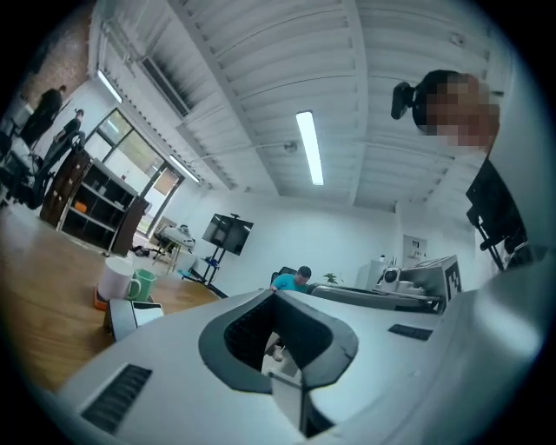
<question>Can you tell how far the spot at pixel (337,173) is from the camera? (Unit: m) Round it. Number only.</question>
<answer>2.18</answer>
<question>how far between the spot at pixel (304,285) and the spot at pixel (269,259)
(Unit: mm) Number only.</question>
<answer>1024</answer>
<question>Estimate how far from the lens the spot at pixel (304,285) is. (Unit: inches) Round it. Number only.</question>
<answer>67</answer>
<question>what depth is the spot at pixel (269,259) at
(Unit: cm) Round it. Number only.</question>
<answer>257</answer>
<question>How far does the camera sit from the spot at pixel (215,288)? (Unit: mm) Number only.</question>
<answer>2548</answer>
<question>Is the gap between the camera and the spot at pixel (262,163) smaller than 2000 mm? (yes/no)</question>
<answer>No.</answer>
